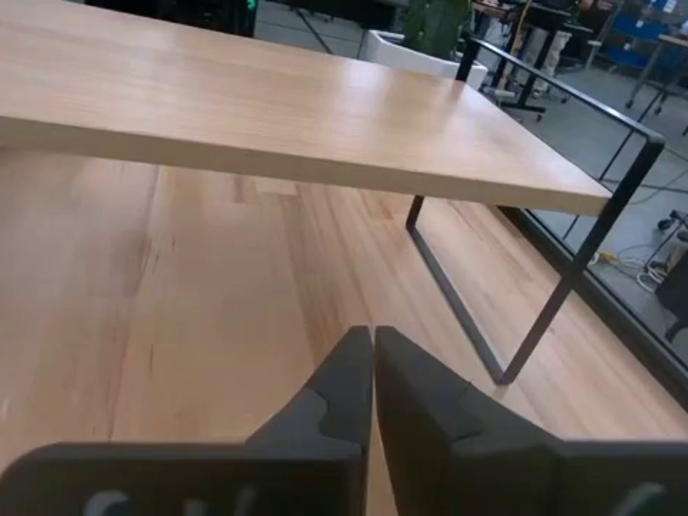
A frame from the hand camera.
**Question:** Distance from the point at (621, 433) to the point at (672, 42)?
(A) 397.2 inches
(B) 238.2 inches
(C) 142.9 inches
(D) 85.7 inches
**Answer:** B

**Question:** Distance from the point at (565, 281) to the point at (637, 290)?
(A) 524.8 inches
(B) 296.3 inches
(C) 94.5 inches
(D) 167.3 inches
**Answer:** C

**Question:** Distance from the point at (138, 287) to the point at (111, 273)?
(A) 3.9 inches
(B) 0.9 inches
(C) 0.4 inches
(D) 1.9 inches
**Answer:** B

**Question:** What distance is the point at (672, 42) from the camera at?
(A) 191.1 inches
(B) 348.7 inches
(C) 104.7 inches
(D) 636.3 inches
**Answer:** A

**Question:** Looking at this photo, is the point at (637, 290) farther from the camera than the point at (565, 281)?
(A) Yes
(B) No
**Answer:** A

**Question:** Depth estimate for the point at (621, 433), please.
(A) 12.2 inches
(B) 20.6 inches
**Answer:** A

**Question:** What distance is the point at (215, 261) from the camera at?
(A) 31.6 inches
(B) 20.7 inches
(C) 8.8 inches
(D) 13.5 inches
**Answer:** D

